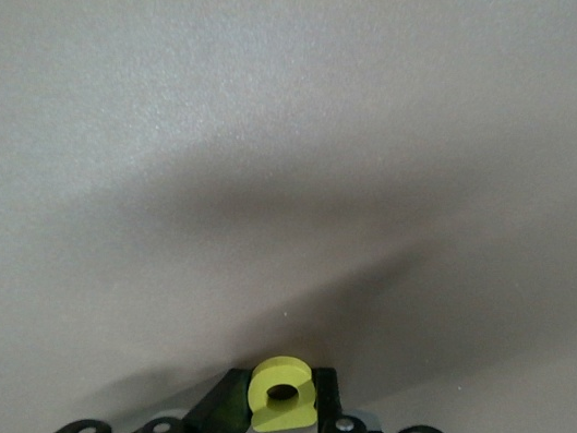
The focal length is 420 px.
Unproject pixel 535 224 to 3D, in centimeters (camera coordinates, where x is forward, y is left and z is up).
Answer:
(15.4, -9.2, -0.3)

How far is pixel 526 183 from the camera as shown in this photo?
5.97 inches

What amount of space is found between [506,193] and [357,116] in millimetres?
62

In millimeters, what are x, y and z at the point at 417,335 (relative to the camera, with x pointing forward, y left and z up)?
(157, -49, -45)

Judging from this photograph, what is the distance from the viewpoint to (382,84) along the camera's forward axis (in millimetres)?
144

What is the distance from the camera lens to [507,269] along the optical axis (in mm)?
156

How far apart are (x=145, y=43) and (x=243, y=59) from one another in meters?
0.03

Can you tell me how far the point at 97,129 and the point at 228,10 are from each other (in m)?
0.06

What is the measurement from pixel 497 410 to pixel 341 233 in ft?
0.32

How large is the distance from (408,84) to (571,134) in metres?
0.06

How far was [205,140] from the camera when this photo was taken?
14.2cm

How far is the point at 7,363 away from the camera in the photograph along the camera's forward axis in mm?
147

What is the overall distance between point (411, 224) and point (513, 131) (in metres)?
0.05

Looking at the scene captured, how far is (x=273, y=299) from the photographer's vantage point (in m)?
0.15

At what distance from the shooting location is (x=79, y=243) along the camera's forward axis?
14.4cm

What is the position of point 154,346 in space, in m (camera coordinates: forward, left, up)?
(0.150, 0.048, -0.046)

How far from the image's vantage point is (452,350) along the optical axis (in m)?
0.16

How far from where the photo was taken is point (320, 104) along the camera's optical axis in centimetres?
14.3
